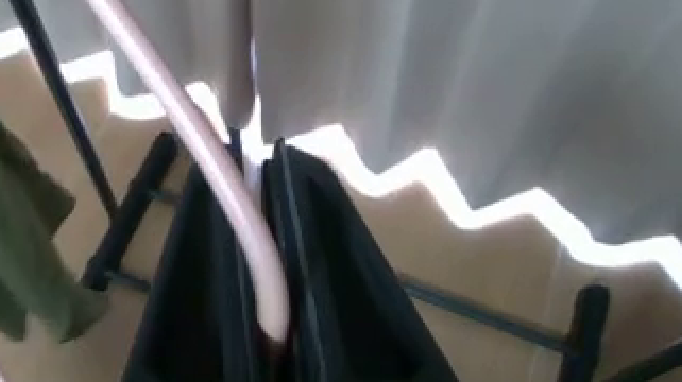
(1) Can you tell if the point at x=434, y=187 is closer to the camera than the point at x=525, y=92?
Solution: No
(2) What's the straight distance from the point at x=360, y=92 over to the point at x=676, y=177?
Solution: Estimated: 17.6 in.
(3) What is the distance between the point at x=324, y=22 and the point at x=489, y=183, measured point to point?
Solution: Estimated: 16.0 in.
